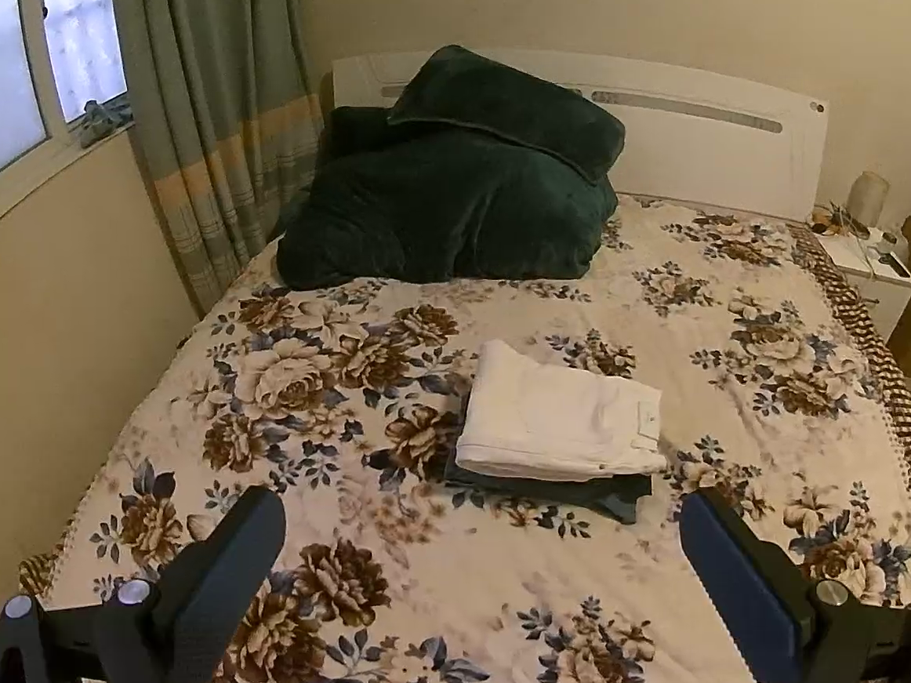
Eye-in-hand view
Q: The folded pants @ (x=559, y=419) is the target. Which way does the headboard @ (x=712, y=128) have to move in the image to reach it, right or left?
A: left
Q: Versus the headboard @ (x=712, y=128), is the pillows @ (x=511, y=106) further right or further left in the image?
A: left
Q: In camera depth, does carrying the folded pants @ (x=559, y=419) to the pillows @ (x=511, y=106) take it farther from the lens or closer to the lens?
A: farther
Q: Which is true of the folded pants @ (x=559, y=419) compared with the headboard @ (x=712, y=128): it is farther from the camera, or it is closer to the camera?
A: closer
Q: Picture-wise, does getting the headboard @ (x=712, y=128) to the folded pants @ (x=559, y=419) require moving it down or up?
A: down
Q: Using the folded pants @ (x=559, y=419) as the anchor, which vertical direction in the image is the pillows @ (x=511, y=106)? Answer up or down.
A: up
